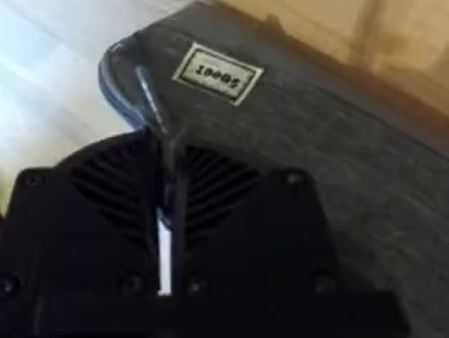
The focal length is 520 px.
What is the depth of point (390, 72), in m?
0.229
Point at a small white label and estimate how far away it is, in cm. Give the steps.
Position in the image: (218, 77)
Opposite edges: (182, 59), (253, 88)
Span in the image = √((253 − 182)² + (88 − 59)²) = 77 px
Physical span ≈ 3.4 cm
Distance from the camera = focal length × physical span ÷ span in the image = 520 × 3.4 ÷ 77 = 23.0 cm
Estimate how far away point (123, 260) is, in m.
0.118
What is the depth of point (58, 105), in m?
0.366
